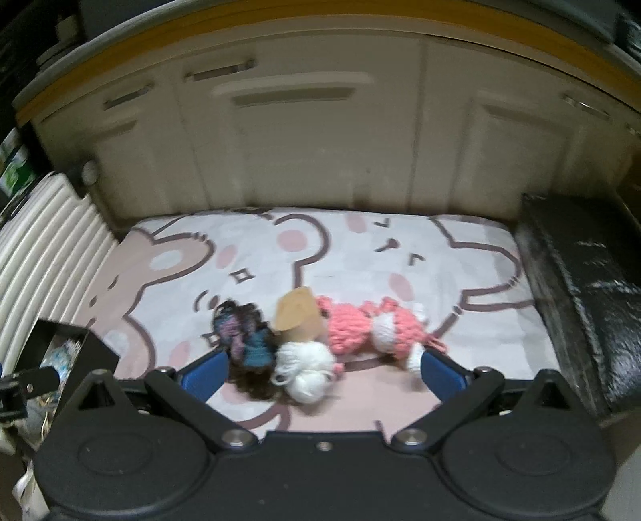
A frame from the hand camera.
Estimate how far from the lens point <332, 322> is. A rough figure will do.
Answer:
31 cm
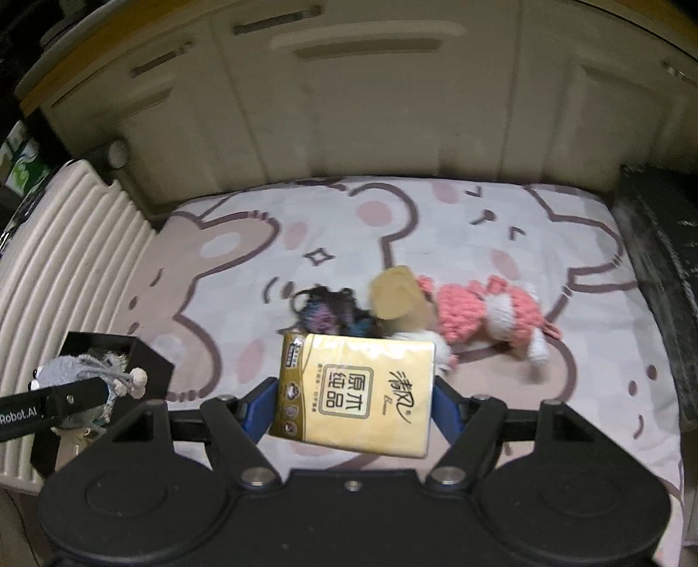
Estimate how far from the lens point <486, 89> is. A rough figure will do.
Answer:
31 cm
